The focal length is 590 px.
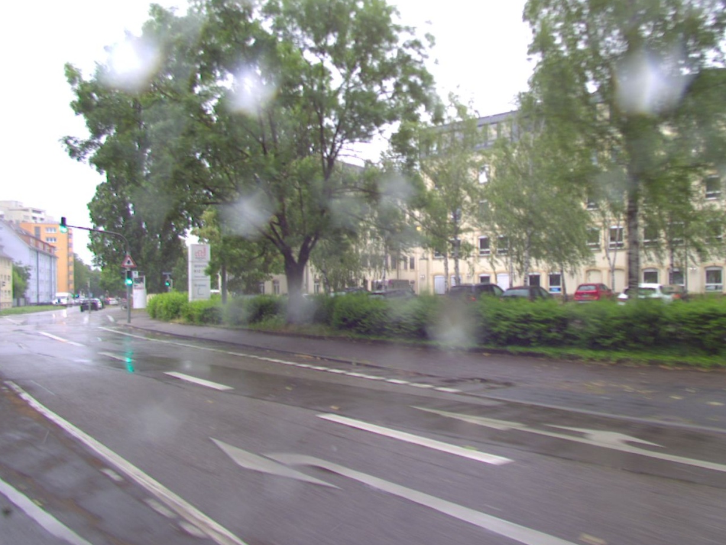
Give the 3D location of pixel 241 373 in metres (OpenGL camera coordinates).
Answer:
(-2.67, -2.17, -13.24)

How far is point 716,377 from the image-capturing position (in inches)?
426

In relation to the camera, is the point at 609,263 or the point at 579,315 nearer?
the point at 579,315

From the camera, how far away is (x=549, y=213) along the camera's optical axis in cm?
2711

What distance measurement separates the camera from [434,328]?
16653 mm

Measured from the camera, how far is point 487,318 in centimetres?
1543

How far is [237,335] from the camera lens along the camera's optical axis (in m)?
24.2

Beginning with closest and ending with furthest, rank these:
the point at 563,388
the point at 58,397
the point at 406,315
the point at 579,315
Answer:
the point at 58,397
the point at 563,388
the point at 579,315
the point at 406,315

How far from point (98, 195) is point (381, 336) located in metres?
63.6

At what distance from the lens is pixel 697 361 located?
1145cm

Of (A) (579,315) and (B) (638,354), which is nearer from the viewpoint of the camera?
(B) (638,354)

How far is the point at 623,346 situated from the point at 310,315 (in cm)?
1286

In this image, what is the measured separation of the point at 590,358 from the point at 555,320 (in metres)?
1.28

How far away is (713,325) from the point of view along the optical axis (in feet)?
38.5

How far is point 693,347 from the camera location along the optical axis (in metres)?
11.7

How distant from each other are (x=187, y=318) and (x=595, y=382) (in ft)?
80.9

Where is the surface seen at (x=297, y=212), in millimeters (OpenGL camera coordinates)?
(-2814, 2516, -25931)

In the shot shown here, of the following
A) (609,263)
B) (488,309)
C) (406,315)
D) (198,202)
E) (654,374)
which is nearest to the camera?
(654,374)

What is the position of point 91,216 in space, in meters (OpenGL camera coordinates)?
(-31.77, 6.33, -72.13)

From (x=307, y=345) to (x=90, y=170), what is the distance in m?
8.23

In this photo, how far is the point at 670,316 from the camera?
11.8 m

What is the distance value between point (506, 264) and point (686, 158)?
1450 inches

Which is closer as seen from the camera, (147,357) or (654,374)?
(654,374)
